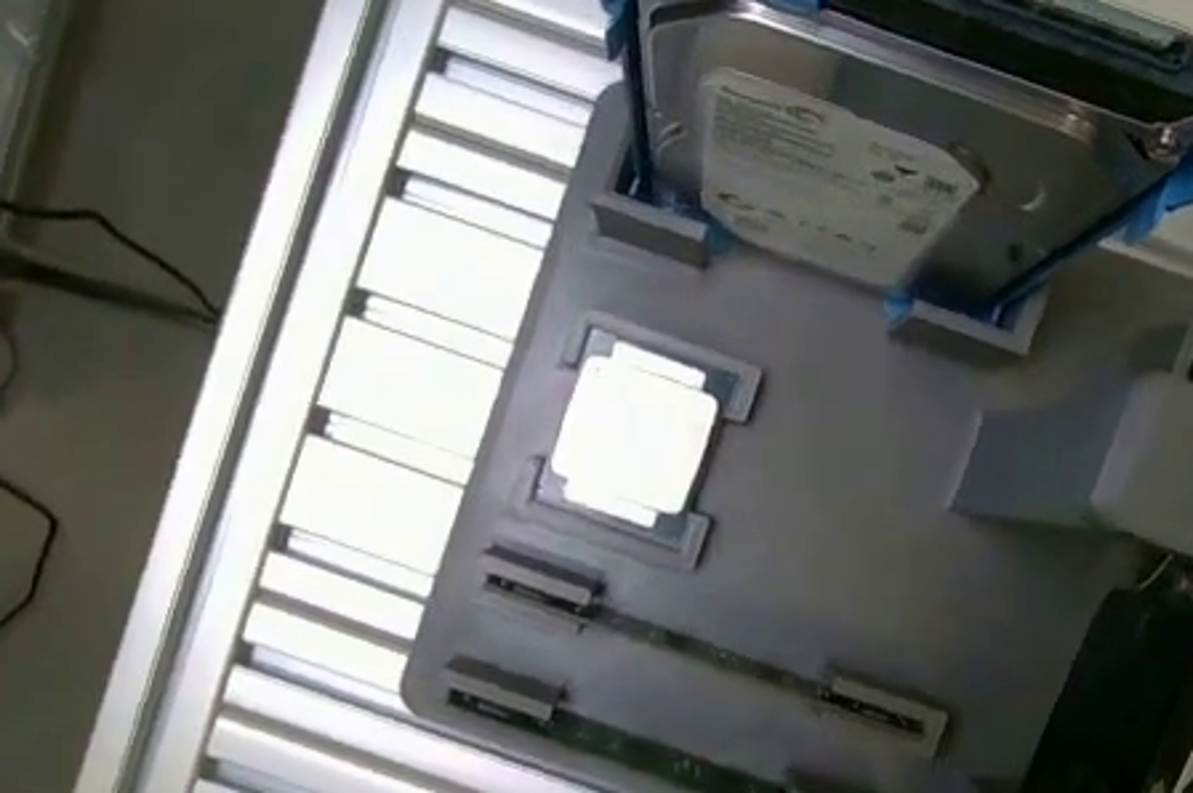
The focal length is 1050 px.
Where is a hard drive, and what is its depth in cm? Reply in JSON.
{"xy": [941, 131], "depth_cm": 19.4}
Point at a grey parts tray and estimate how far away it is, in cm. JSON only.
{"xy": [715, 605], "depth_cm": 32.7}
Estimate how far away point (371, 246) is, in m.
0.331
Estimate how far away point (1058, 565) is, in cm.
32.3
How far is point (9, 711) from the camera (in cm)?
124.1
